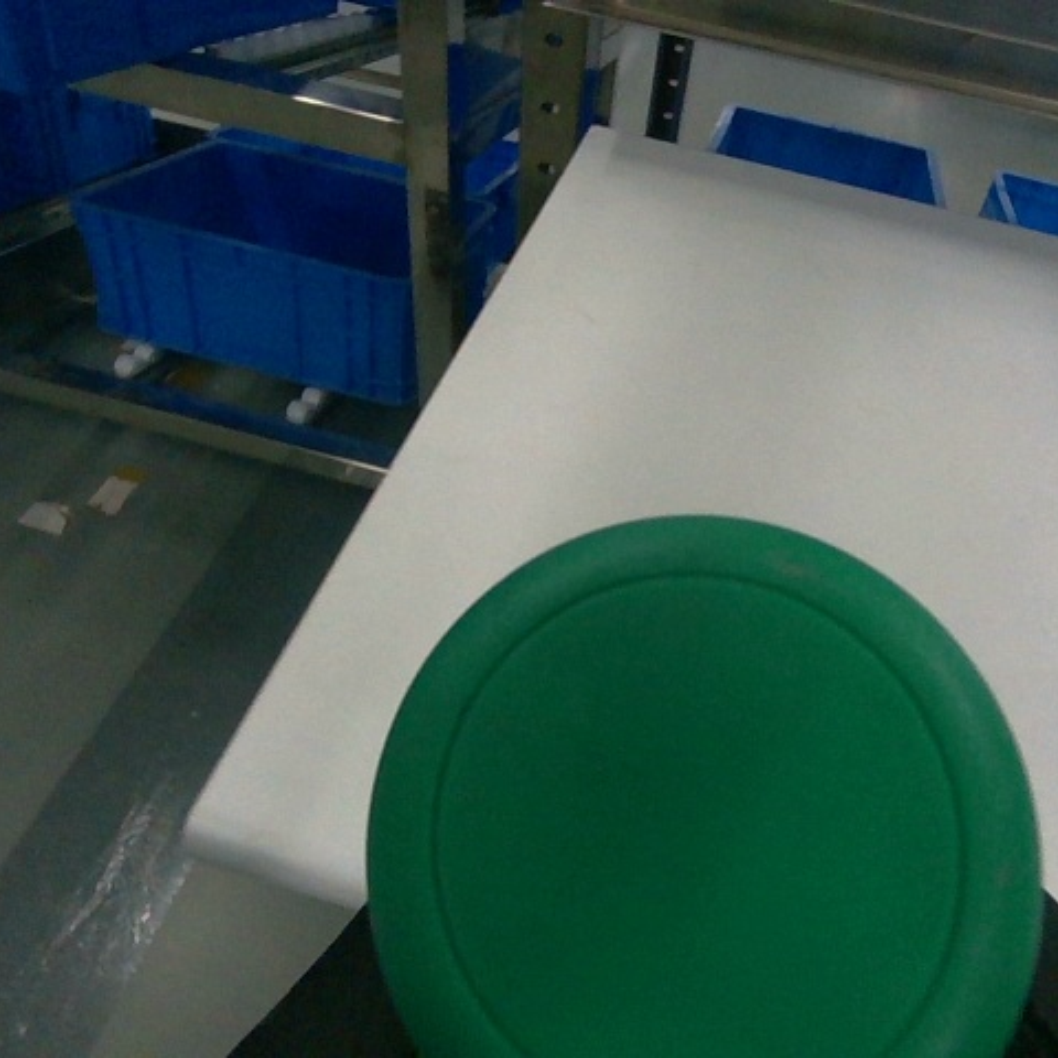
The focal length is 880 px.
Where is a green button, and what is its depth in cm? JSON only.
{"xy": [706, 794], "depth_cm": 6.4}
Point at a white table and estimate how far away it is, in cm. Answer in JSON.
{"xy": [878, 373], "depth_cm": 45.4}
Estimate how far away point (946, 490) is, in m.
0.405
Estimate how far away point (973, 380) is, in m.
0.459
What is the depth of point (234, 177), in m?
1.276
